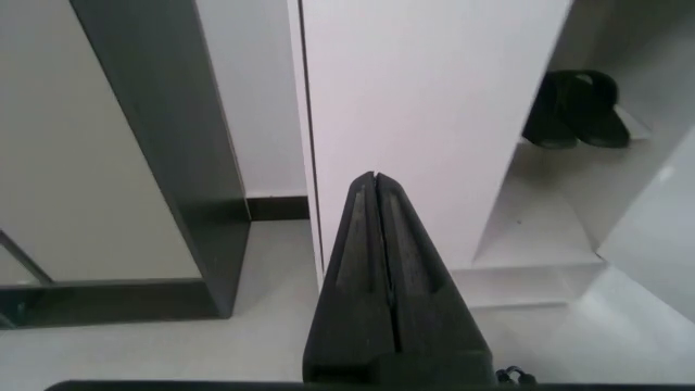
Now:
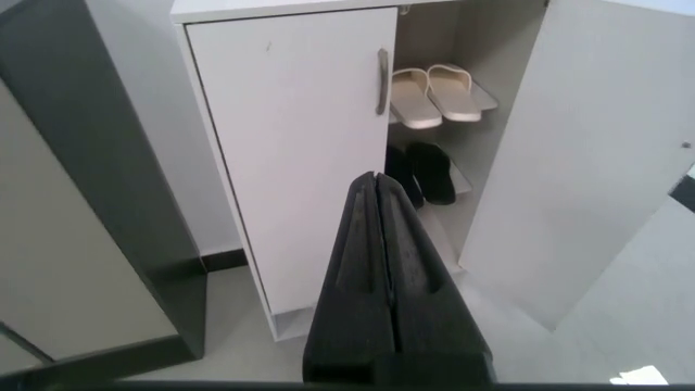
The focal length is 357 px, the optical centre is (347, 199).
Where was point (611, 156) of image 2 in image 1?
out of view
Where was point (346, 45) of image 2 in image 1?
out of view
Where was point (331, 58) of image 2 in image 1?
out of view
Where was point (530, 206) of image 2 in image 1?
out of view
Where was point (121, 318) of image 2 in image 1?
[132, 239]
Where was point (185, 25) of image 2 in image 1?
out of view
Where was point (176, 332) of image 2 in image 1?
[199, 276]
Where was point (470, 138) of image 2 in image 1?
[672, 51]
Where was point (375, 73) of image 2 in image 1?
out of view
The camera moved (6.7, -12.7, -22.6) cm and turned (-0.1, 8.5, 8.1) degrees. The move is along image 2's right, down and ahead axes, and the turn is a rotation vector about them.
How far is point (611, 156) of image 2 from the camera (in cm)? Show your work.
Same point in image 1: out of view, so can't triangulate
Estimated depth ≈ 53.1 cm
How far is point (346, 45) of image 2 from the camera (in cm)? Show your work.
Same point in image 1: out of view, so can't triangulate
Estimated depth ≈ 45.3 cm
